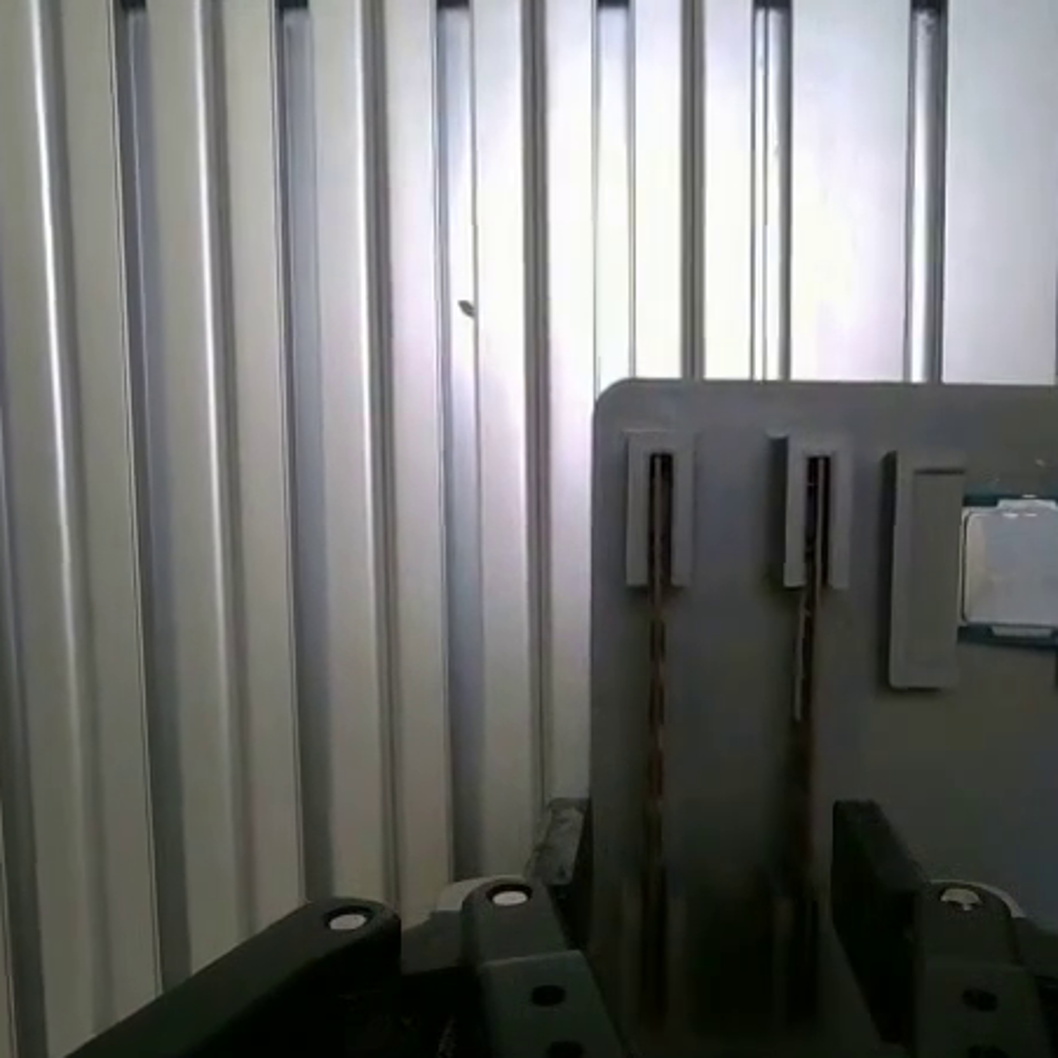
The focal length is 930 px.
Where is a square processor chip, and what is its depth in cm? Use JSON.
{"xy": [1033, 550], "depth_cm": 22.5}
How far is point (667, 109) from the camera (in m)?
0.23
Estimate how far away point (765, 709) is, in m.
0.23
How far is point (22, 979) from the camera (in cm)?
24.8
